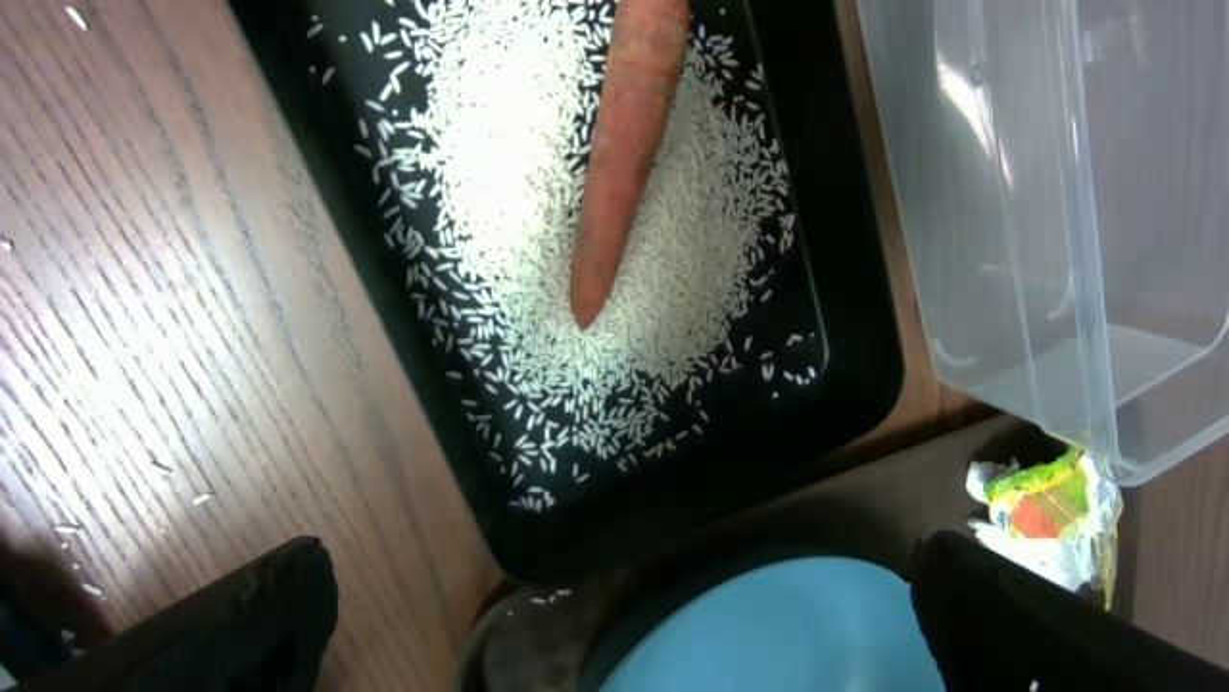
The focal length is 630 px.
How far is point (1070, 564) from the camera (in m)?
0.354
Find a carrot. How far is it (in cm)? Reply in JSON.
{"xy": [646, 54], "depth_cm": 21.5}
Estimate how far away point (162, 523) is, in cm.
23.2
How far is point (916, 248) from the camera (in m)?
0.294
